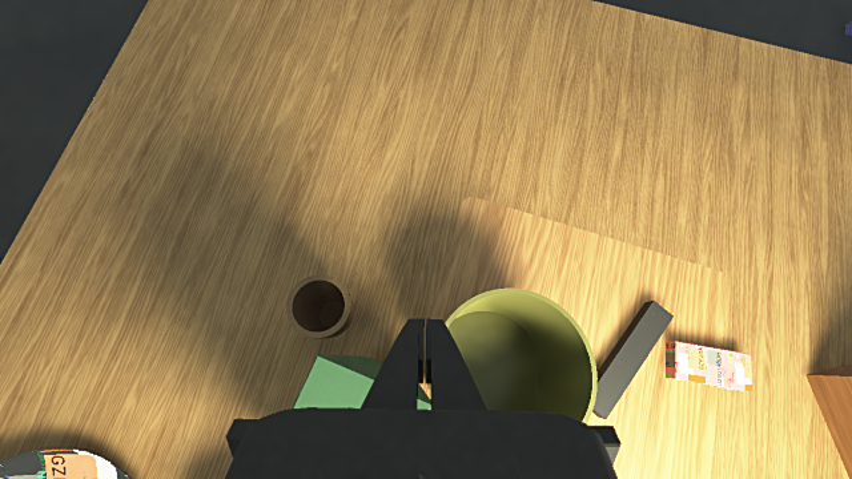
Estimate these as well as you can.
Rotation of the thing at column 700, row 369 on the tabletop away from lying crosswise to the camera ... 9 deg
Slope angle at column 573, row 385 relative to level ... 89 deg
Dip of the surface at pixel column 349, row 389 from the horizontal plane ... 0 deg
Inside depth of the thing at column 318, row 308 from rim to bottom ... 80 millimeters
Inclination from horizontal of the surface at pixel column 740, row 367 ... 0 deg
